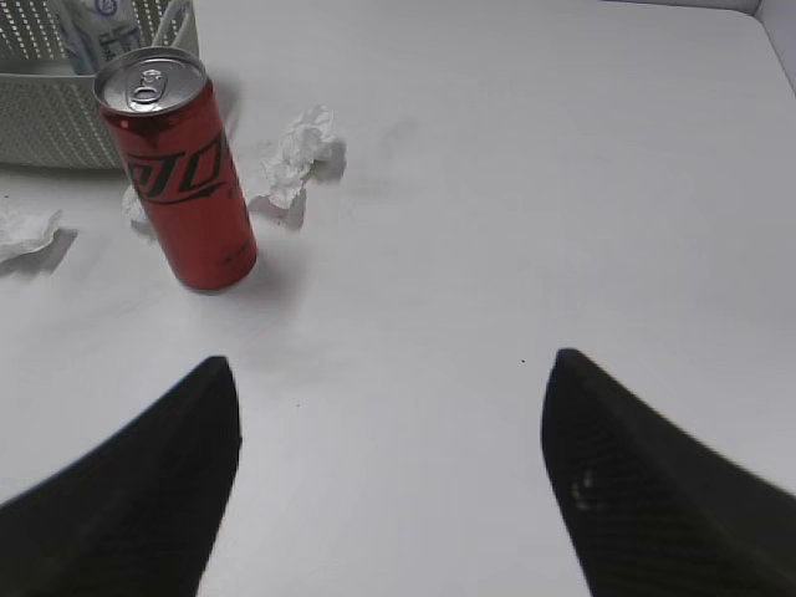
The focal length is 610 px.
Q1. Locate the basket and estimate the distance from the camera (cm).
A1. (x=50, y=118), 39.7 cm

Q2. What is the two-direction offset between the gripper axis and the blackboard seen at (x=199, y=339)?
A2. No blackboard in this image

